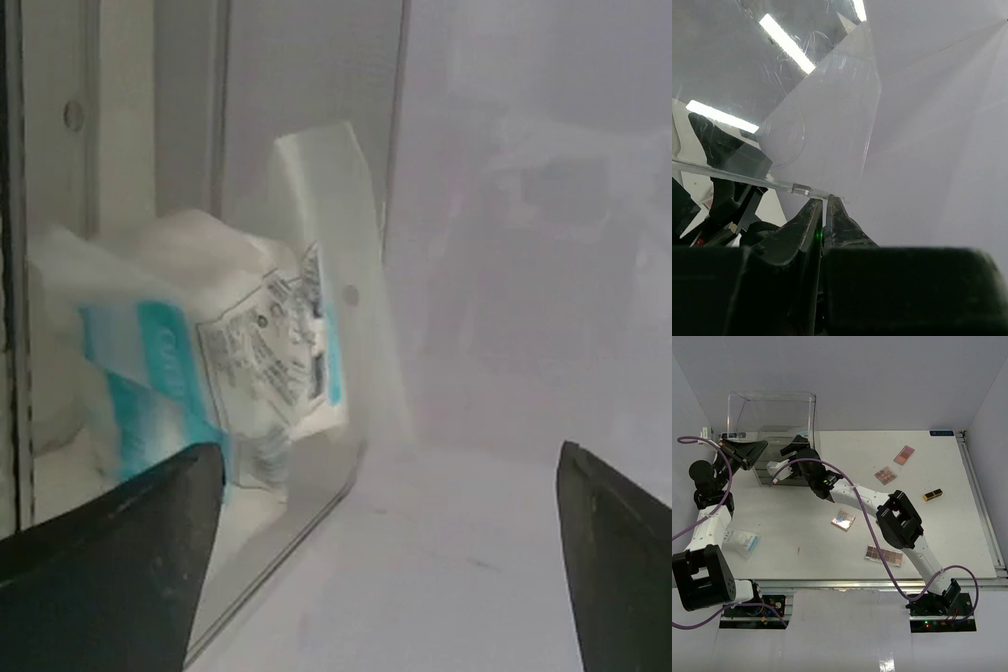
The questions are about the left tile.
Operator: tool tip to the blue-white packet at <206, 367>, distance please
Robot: 46 mm from the fingertips.
